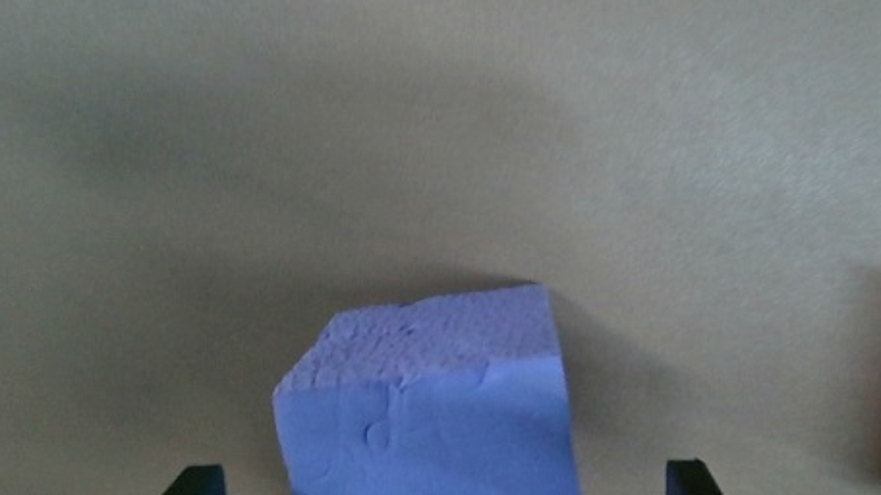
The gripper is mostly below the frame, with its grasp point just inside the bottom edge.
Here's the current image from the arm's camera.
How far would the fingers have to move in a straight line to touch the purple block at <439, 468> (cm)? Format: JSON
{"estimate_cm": 2.0}

